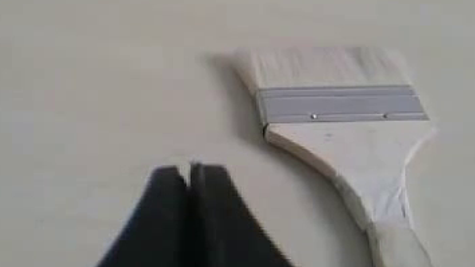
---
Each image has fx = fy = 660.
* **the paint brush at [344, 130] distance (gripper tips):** 0.271 meters
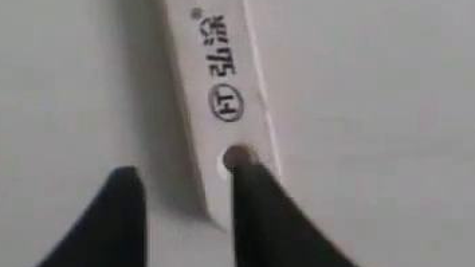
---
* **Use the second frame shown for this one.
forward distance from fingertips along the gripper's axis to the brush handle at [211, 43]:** 0.079 meters
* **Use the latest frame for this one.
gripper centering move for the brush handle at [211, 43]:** 0.007 meters right / 0.003 meters up
